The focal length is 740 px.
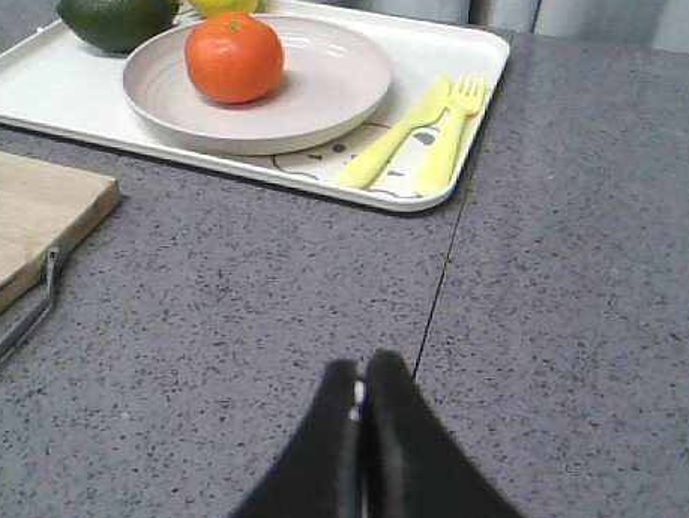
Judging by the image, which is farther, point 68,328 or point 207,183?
point 207,183

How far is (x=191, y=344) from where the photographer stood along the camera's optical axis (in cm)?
37.6

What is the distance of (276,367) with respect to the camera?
1.195 ft

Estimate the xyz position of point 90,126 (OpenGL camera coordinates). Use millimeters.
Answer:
(-180, 94, -526)

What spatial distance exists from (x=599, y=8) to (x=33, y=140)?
0.49m

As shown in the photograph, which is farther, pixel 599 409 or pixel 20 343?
pixel 20 343

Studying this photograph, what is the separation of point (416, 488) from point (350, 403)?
0.02 meters

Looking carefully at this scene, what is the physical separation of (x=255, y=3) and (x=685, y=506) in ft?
1.72

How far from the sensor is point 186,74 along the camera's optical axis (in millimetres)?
581

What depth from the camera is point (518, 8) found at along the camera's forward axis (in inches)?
26.17

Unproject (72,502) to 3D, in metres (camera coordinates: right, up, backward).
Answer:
(-0.110, -0.098, -0.311)

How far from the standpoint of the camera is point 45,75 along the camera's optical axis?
583 mm

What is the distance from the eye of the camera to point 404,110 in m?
0.55

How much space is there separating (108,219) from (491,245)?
0.756ft

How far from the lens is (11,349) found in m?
0.37

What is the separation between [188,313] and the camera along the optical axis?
15.42 inches

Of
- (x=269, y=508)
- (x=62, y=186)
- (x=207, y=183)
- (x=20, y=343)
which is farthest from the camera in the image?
(x=207, y=183)

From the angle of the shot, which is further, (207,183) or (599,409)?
(207,183)

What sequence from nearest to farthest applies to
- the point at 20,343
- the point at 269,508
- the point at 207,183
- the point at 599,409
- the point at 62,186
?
the point at 269,508
the point at 599,409
the point at 20,343
the point at 62,186
the point at 207,183

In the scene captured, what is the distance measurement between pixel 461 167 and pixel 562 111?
11.7cm

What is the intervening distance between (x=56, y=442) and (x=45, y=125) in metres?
0.26

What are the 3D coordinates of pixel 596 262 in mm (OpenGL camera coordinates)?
(146, -2, -428)

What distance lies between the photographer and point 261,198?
46.9 centimetres
